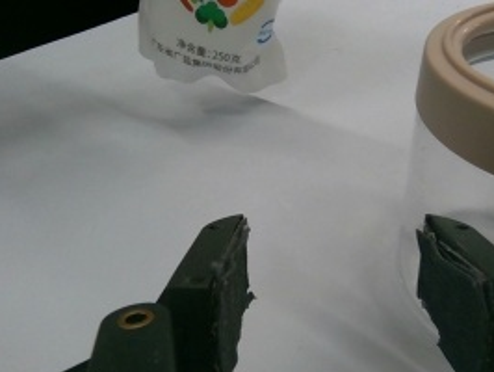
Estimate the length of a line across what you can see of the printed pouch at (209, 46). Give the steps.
Actual span ≈ 8.2 cm
Edges: (140, 46), (279, 46)
Apparent span = 279 − 140 = 139 px
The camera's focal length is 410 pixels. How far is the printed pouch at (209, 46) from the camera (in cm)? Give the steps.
Depth = focal length × actual span ÷ apparent span = 410 × 8.2 ÷ 139 = 24.2 cm
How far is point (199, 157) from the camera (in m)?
0.239
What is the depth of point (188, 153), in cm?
24.2
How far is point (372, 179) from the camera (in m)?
0.214
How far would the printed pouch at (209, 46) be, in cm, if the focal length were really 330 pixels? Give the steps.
Depth = focal length × actual span ÷ apparent span = 330 × 8.2 ÷ 139 = 19.5 cm
